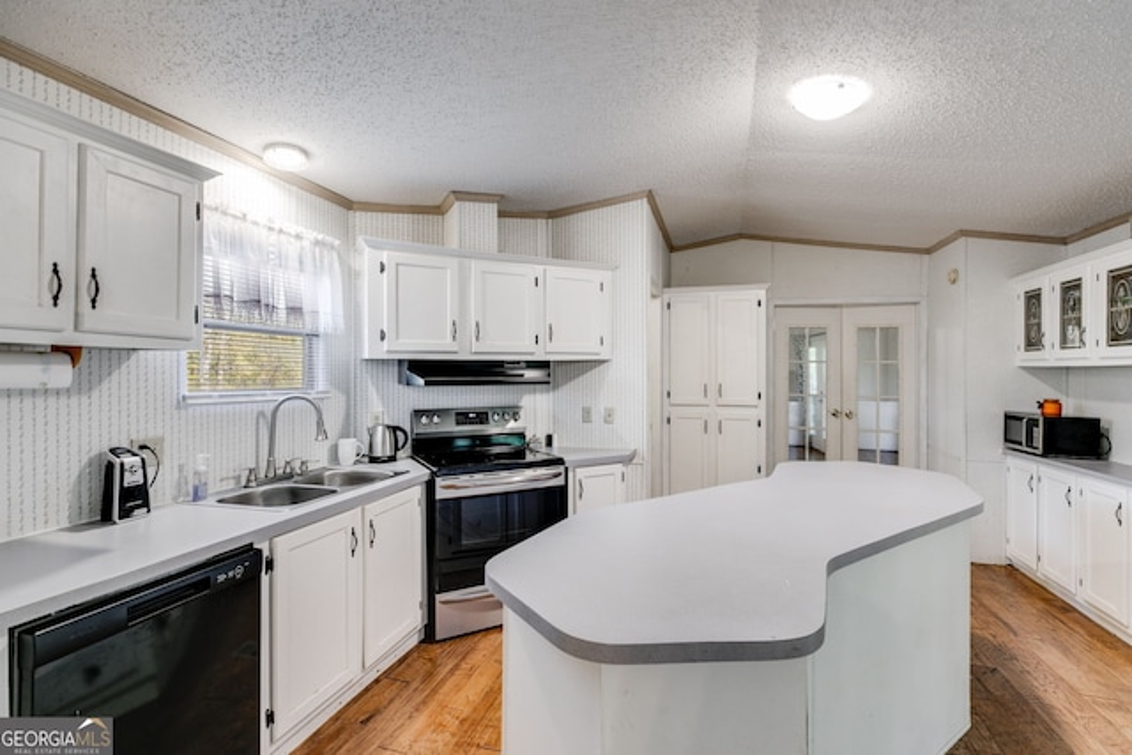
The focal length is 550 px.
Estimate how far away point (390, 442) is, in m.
3.19
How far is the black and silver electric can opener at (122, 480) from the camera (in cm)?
195.1
